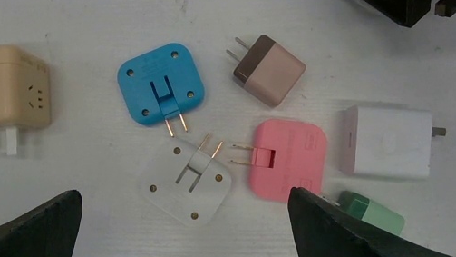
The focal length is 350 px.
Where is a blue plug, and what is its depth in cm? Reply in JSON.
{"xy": [160, 82], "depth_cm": 28.8}
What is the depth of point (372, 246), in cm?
8.5
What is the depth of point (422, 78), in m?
0.292
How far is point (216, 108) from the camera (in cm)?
30.0
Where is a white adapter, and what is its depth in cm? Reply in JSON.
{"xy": [387, 141], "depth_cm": 26.1}
